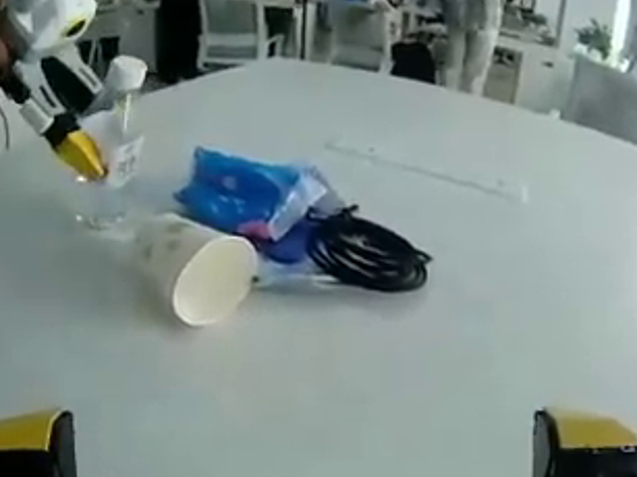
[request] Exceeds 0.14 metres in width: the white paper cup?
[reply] no
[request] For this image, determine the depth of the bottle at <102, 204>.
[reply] 0.467 metres
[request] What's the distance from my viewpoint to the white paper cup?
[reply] 0.305 metres
